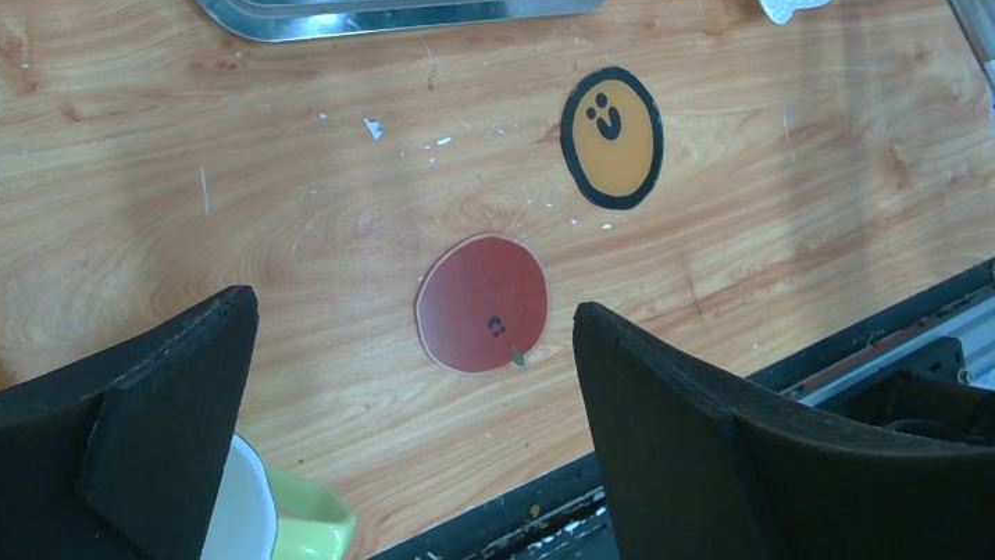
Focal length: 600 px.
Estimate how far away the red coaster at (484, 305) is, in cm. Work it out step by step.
True span ≈ 7.9 cm
Edge pixels: (481, 235), (481, 371)
Apparent span = 371 - 235 = 136 px
Depth = focal length · true span / apparent span = 600 · 7.9 / 136 = 34.9 cm
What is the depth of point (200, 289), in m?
0.290
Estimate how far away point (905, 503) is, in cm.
4.9
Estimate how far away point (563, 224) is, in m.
0.373
